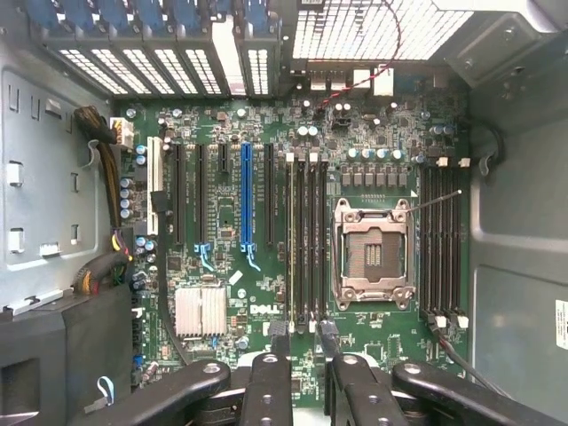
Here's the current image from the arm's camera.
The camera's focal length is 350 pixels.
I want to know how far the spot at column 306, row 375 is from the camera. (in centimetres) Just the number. 32.3
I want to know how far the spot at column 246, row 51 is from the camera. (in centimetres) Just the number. 22.6
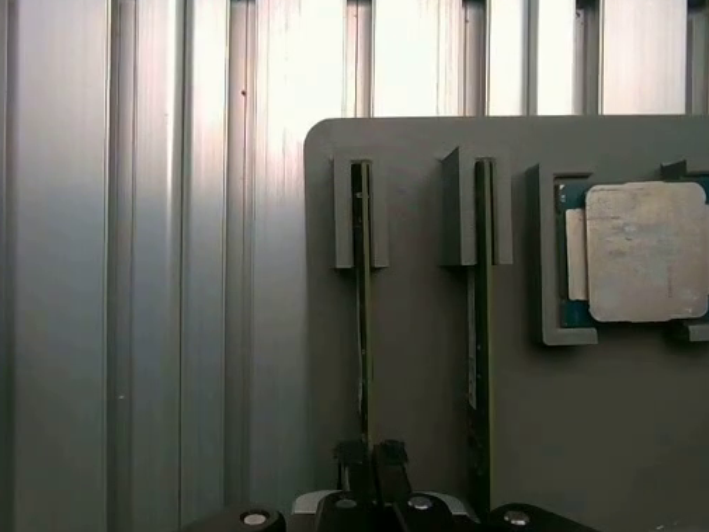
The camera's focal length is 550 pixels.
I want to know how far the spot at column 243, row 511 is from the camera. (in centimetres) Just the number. 10.0
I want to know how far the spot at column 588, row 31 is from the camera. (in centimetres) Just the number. 19.6
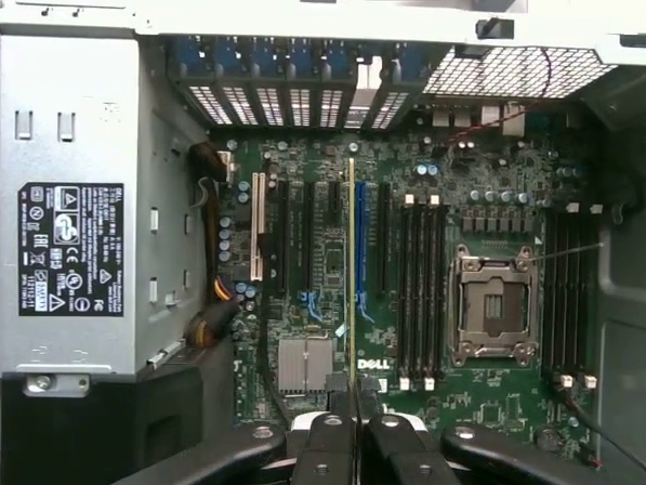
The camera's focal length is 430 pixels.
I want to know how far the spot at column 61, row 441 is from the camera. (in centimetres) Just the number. 20.4
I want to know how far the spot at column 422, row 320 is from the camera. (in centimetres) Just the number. 35.4
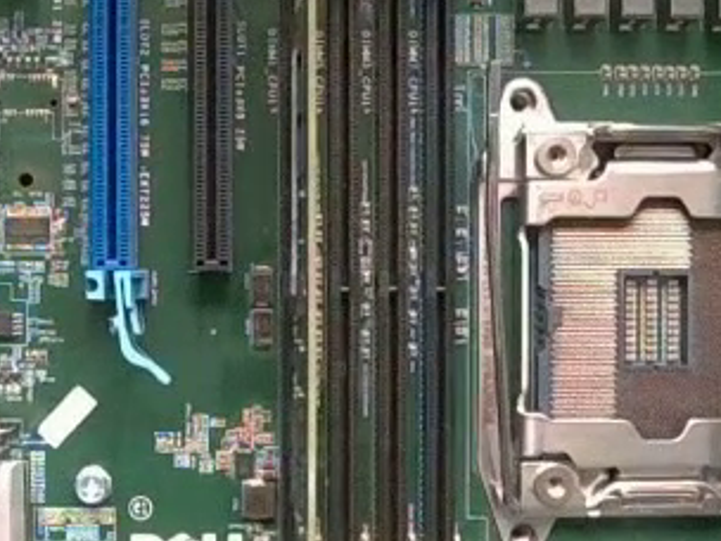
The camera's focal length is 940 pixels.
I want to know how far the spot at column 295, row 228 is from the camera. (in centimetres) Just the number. 19.9
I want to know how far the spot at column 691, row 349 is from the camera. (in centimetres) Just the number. 21.0
